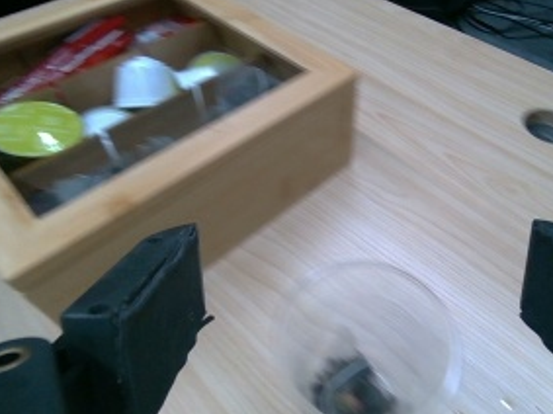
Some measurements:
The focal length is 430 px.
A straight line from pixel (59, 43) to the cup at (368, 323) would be 0.326 m long.
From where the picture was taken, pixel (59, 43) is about 0.366 m away.
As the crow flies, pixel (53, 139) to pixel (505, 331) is 0.308 m.
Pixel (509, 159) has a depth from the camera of 0.339 m.
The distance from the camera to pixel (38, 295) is 0.213 m.
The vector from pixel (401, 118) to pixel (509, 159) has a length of 0.100 m.
